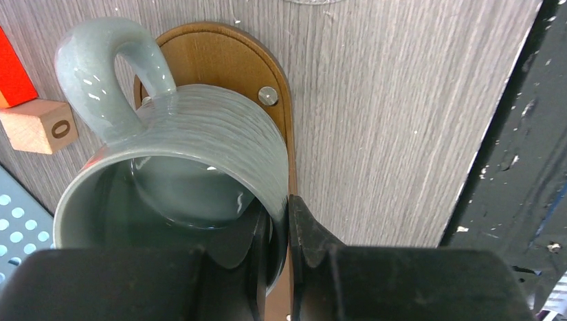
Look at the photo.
Prompt: how far away is the surface at (450, 231) from the cube @ (38, 128)
[cm]
Response: approximately 32.6 centimetres

Prompt: How far away from the viewer does the cube @ (38, 128) sit (cm)?
Response: approximately 20.3 centimetres

Prompt: Could you work out the distance between the mug @ (197, 134) and the tray @ (218, 52) (cm)?
Response: approximately 7.9 centimetres

Prompt: whether the mug @ (197, 134) is farther from the viewer than the tray @ (218, 52)
True or false?
Response: false

Prompt: Of the surface at (357, 230) and the surface at (383, 31), which one is farther from the camera?
Response: the surface at (357, 230)

Prompt: Farther one, the surface at (68, 240) or the surface at (496, 102)?
Response: the surface at (496, 102)

Prompt: Tell me the distance between the surface at (357, 230) and the surface at (496, 102). [cm]
Response: approximately 14.1 centimetres

